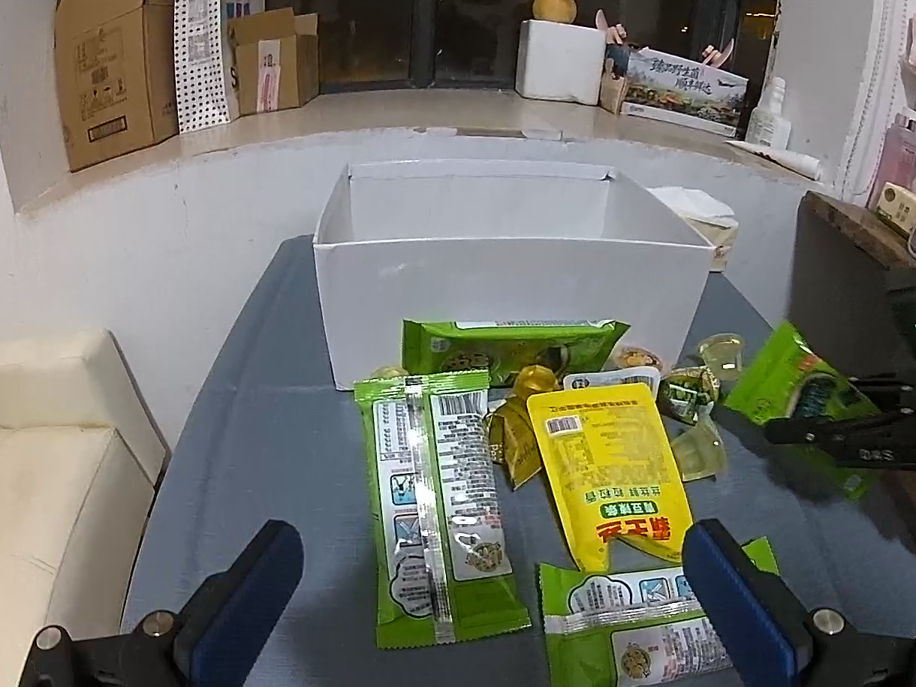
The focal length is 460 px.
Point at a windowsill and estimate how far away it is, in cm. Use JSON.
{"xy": [314, 128], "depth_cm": 52.1}
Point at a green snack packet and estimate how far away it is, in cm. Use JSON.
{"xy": [444, 565], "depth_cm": 22.1}
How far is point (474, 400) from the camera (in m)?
0.27
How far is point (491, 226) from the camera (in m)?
0.47
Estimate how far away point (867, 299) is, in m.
0.82
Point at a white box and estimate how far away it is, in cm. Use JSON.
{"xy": [548, 257], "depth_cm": 29.0}
